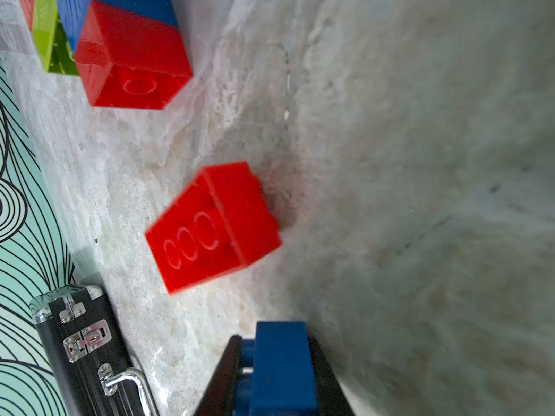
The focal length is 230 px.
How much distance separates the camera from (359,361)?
8.4 cm

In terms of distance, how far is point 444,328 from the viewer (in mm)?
64

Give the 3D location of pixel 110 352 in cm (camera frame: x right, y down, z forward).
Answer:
(-20.3, 16.4, 27.4)

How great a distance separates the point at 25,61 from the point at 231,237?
1.270ft

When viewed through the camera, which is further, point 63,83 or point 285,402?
point 63,83

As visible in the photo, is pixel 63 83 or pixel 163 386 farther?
pixel 163 386

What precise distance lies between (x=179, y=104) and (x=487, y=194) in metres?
0.117

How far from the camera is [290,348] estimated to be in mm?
79

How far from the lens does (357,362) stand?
85 mm

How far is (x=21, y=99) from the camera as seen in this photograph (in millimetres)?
338

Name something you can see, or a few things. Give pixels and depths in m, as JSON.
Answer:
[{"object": "tabletop", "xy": [429, 180], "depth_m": 0.058}, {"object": "loose red brick", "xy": [216, 223], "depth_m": 0.076}, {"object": "blue brick", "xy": [282, 371], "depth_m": 0.071}]

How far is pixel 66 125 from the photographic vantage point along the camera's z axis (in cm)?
23.7

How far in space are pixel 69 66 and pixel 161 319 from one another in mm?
182

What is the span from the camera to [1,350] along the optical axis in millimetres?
359

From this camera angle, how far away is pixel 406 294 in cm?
6.8

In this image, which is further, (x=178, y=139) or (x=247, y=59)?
(x=178, y=139)

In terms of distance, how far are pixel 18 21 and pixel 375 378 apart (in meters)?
0.427

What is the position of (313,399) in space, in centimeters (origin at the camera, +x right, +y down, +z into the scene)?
(1.0, 4.9, 6.3)
